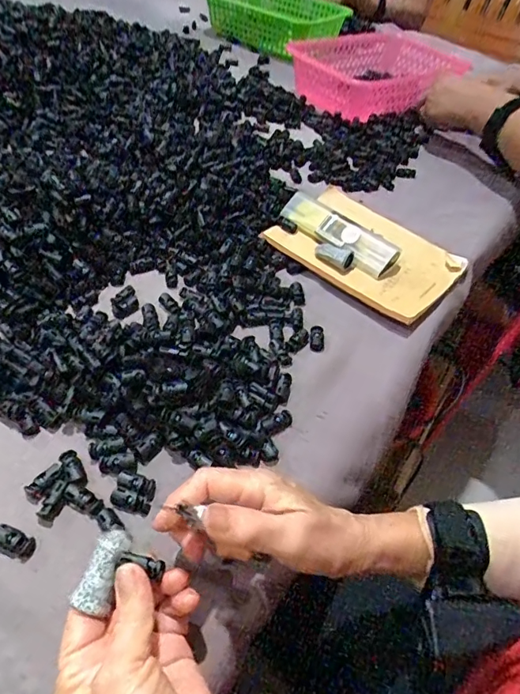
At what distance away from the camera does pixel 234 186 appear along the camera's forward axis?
0.587 metres

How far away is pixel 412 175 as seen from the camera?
27.90 inches

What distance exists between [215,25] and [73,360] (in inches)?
37.62

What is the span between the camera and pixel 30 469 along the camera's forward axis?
35.1 cm

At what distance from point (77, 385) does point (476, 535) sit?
315mm

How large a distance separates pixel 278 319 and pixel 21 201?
29.6 centimetres

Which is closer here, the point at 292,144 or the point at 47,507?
the point at 47,507

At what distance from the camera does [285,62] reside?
3.019 feet

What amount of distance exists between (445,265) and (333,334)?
0.603 feet

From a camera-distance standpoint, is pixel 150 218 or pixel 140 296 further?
pixel 150 218

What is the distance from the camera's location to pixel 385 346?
47.5 cm

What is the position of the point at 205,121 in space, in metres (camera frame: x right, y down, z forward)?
(-0.085, -0.348, 0.712)

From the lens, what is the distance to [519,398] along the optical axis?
34.61 inches

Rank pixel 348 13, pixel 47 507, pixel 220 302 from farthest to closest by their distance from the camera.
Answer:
1. pixel 348 13
2. pixel 220 302
3. pixel 47 507

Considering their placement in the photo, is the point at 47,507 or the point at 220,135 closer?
the point at 47,507

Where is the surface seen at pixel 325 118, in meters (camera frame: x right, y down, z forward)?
(0.110, -0.382, 0.770)

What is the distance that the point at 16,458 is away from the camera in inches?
13.98

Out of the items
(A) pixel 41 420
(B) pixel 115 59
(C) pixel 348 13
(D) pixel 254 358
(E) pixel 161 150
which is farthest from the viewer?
(C) pixel 348 13

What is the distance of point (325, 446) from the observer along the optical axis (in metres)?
0.393

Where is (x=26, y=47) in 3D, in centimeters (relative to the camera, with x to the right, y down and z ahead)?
(-36.8, -47.1, 72.6)

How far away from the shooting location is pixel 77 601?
0.842ft

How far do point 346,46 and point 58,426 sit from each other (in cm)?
88.3

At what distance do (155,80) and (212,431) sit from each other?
0.668 m
